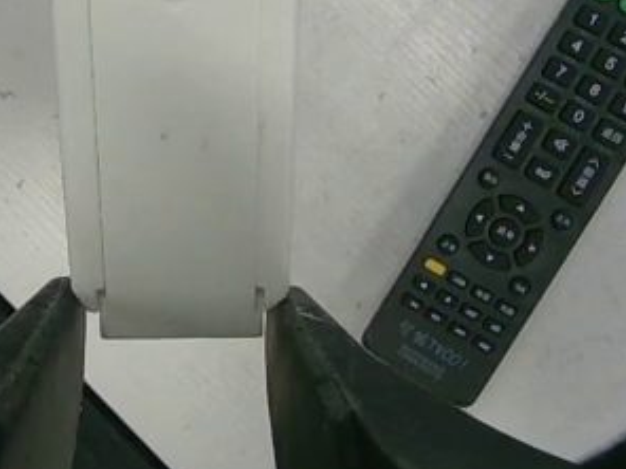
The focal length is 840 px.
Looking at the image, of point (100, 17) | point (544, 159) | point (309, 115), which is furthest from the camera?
point (309, 115)

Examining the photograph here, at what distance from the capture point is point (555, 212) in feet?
1.025

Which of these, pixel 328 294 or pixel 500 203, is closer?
pixel 500 203

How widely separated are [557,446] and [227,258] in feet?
0.825

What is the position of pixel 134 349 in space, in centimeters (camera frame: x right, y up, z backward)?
(-7.6, -4.9, -35.1)

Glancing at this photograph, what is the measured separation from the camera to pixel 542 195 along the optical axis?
314 mm

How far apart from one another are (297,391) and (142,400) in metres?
0.261

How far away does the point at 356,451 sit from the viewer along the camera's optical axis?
0.254ft

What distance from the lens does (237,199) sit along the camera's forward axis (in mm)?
124

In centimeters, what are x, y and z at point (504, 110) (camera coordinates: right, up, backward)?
(6.8, 4.5, -31.4)

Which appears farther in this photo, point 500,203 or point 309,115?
point 309,115

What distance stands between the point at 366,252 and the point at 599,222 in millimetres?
87

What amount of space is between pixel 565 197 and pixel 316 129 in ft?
0.315

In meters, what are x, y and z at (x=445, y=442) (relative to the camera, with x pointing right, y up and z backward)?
(0.012, -0.019, -0.080)

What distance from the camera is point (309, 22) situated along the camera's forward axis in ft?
1.093

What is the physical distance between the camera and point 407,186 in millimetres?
337

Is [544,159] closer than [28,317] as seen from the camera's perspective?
No

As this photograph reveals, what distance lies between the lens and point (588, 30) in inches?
12.20

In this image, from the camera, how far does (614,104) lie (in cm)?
31.0

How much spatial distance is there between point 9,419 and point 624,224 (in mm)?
292

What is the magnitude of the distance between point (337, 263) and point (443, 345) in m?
0.054

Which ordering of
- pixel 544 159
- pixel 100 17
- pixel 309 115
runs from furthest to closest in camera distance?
pixel 309 115
pixel 544 159
pixel 100 17

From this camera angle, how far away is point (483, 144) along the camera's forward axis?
31.4 centimetres
